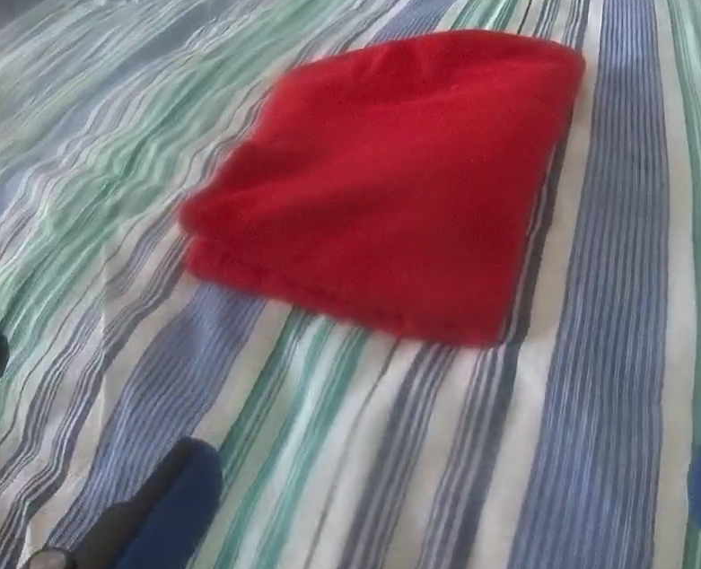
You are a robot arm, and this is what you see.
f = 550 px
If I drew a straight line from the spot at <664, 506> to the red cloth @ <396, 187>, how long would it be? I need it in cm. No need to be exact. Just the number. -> 20
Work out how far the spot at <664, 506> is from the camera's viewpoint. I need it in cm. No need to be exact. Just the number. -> 17
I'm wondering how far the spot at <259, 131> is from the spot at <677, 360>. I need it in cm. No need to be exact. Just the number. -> 29
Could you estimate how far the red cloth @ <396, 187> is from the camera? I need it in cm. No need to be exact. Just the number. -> 29
